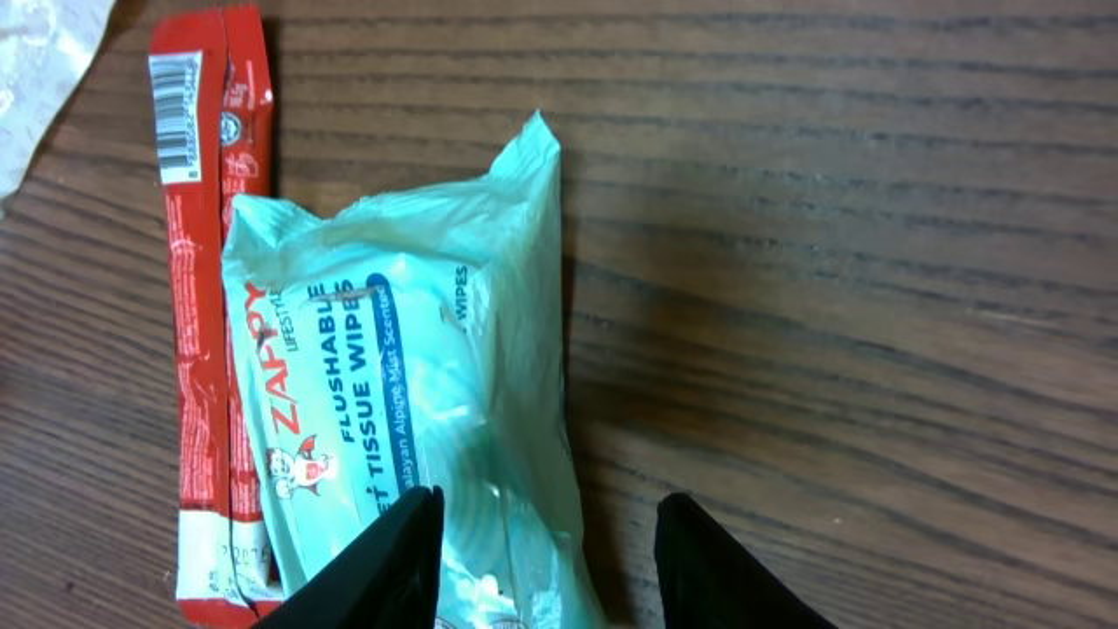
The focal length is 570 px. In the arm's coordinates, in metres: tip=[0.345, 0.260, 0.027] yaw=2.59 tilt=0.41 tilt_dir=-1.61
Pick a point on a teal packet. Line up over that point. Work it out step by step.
Teal packet: at (393, 299)
Spot straight below the gripper: (578, 469)
Gap right in the picture ≈ -0.032 m
Gap up in the picture ≈ 0.037 m
Picture right, in the arm's axes = (cos(yaw), sin(yaw)) = (cos(2.59), sin(2.59)) = (-0.852, 0.524)
Picture up, in the arm's axes = (-sin(yaw), cos(yaw)) = (-0.524, -0.852)
Move = gap right · picture right + gap up · picture up = -0.032 · (-0.852, 0.524) + 0.037 · (-0.524, -0.852) = (0.008, -0.048) m
Goal = tip + move = (0.345, 0.260) + (0.008, -0.048) = (0.353, 0.212) m
Length of the move = √(0.008² + (-0.048)²) = 0.049 m
Lined up before the move (within 0.02 m)? 0.049 ≥ 0.02, so no
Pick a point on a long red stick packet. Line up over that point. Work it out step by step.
Long red stick packet: at (207, 62)
Spot straight below the gripper: (578, 469)
Gap right in the picture ≈ -0.093 m
Gap up in the picture ≈ 0.092 m
Picture right, in the arm's axes = (cos(yaw), sin(yaw)) = (cos(2.59), sin(2.59)) = (-0.852, 0.524)
Picture up, in the arm's axes = (-sin(yaw), cos(yaw)) = (-0.524, -0.852)
Move = gap right · picture right + gap up · picture up = -0.093 · (-0.852, 0.524) + 0.092 · (-0.524, -0.852) = (0.031, -0.127) m
Goal = tip + move = (0.345, 0.260) + (0.031, -0.127) = (0.376, 0.133) m
Length of the move = √(0.031² + (-0.127)²) = 0.131 m
Lined up before the move (within 0.02 m)? 0.131 ≥ 0.02, so no
